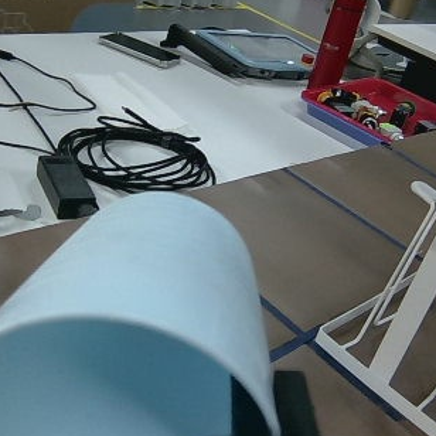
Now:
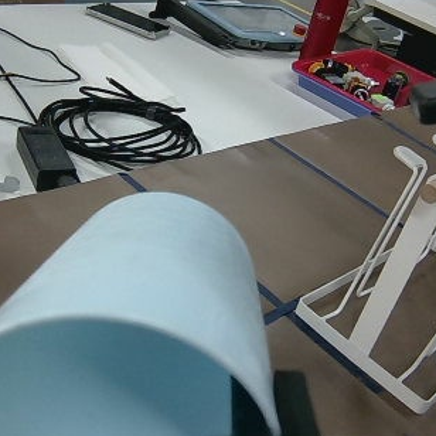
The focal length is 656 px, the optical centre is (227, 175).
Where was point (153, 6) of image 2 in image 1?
[164, 35]
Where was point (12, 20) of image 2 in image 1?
[27, 49]
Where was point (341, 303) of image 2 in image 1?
[361, 332]
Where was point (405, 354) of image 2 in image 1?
[424, 383]
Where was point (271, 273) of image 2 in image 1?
[291, 303]
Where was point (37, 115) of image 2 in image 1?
[56, 144]
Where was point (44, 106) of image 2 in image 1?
[62, 135]
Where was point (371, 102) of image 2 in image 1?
[380, 131]
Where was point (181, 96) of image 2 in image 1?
[195, 125]
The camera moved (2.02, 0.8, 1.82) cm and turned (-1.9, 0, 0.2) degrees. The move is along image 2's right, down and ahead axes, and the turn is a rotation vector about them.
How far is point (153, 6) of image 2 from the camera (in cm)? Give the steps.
In image 1: (164, 35)
Lens distortion: small
With the camera's turn undone = (164, 35) rotated by (1.9, 0, -0.2) degrees = (163, 12)
Parallax in x = 163 - 153 = 10 px
Pixels from centre = 163 - 227 = -64 px
Depth = (focal length · move right - pixels from centre · move ahead) / parallax = (656 · 2.02 - (-64) · 1.82) / 10 = (1325.12 - (-116.48)) / 10 = 1441.6 / 10 = 144.2 cm
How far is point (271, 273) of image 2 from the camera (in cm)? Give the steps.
In image 1: (291, 303)
Lens distortion: small
With the camera's turn undone = (291, 303) rotated by (1.9, 0, -0.2) degrees = (291, 280)
Parallax in x = 291 - 271 = 20 px
Pixels from centre = 291 - 227 = 64 px
Depth = (focal length · move right - pixels from centre · move ahead) / parallax = (656 · 2.02 - 64 · 1.82) / 20 = (1325.12 - 116.48) / 20 = 1208.64 / 20 = 60.4 cm
